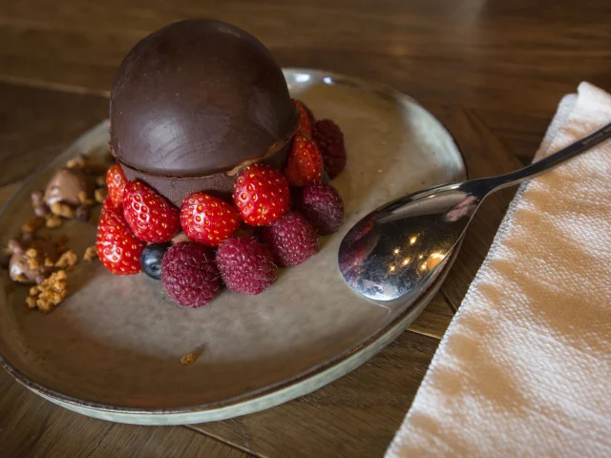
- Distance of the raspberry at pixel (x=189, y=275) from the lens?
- I'd say 11.1 in.
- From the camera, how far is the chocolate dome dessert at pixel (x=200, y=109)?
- Approximately 10.9 in.
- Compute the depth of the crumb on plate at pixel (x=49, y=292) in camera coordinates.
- Roughly 11.8 in from the viewpoint.
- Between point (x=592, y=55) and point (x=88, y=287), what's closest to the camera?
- Going with point (x=88, y=287).
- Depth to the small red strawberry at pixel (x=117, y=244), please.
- Maybe 11.8 in.
